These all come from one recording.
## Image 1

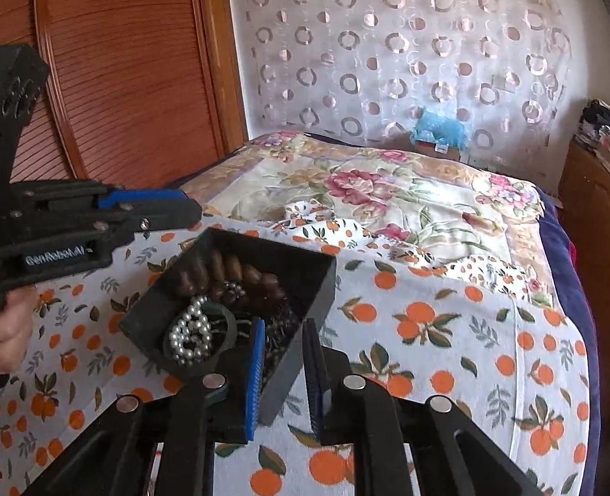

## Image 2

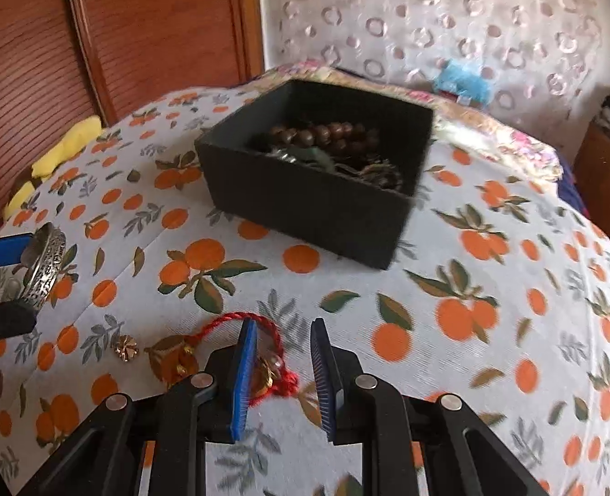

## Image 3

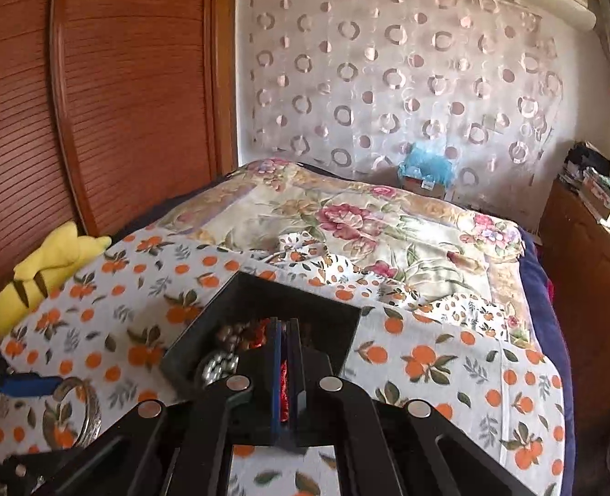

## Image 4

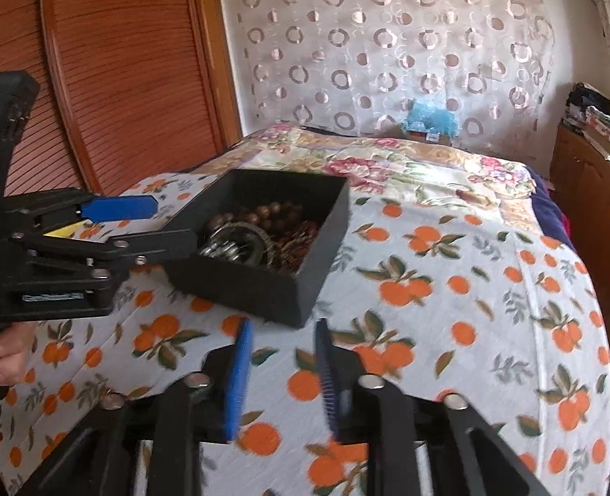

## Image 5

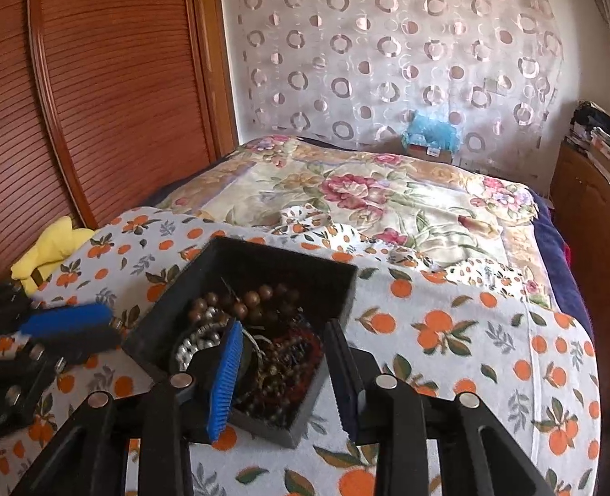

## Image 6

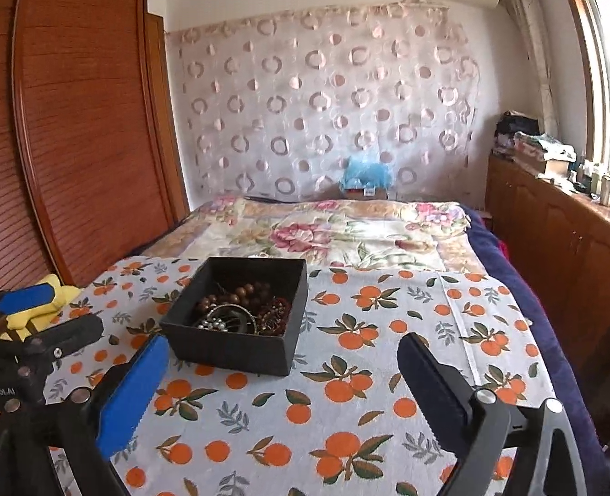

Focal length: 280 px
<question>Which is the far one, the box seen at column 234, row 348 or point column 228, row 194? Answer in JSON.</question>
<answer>{"answer": "point column 228, row 194"}</answer>
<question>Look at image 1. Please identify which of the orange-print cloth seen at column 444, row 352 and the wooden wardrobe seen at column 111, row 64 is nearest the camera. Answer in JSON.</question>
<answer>{"answer": "orange-print cloth"}</answer>
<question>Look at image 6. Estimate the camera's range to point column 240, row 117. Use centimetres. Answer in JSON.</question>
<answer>{"answer_cm": 198.5}</answer>
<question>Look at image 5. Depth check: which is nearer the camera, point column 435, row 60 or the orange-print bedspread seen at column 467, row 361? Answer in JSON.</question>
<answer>{"answer": "orange-print bedspread seen at column 467, row 361"}</answer>
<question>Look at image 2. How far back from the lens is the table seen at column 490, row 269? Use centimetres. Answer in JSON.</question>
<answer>{"answer_cm": 16.3}</answer>
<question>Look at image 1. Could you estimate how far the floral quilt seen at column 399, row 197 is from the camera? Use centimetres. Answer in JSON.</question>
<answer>{"answer_cm": 94.8}</answer>
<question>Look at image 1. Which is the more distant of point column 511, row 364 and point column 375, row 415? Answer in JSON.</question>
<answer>{"answer": "point column 511, row 364"}</answer>
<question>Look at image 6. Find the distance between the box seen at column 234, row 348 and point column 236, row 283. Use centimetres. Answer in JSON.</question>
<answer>{"answer_cm": 12.1}</answer>
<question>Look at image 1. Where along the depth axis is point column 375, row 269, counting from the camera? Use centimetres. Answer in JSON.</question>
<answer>{"answer_cm": 28.1}</answer>
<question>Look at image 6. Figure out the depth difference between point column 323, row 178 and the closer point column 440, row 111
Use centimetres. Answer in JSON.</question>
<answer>{"answer_cm": 44.0}</answer>
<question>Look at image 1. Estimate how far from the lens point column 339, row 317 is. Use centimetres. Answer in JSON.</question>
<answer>{"answer_cm": 24.2}</answer>
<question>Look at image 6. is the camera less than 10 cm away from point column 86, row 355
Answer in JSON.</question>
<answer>{"answer": false}</answer>
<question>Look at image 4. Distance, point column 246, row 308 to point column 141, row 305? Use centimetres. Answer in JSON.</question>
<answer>{"answer_cm": 10.6}</answer>
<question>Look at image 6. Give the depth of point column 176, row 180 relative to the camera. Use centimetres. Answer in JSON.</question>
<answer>{"answer_cm": 217.0}</answer>
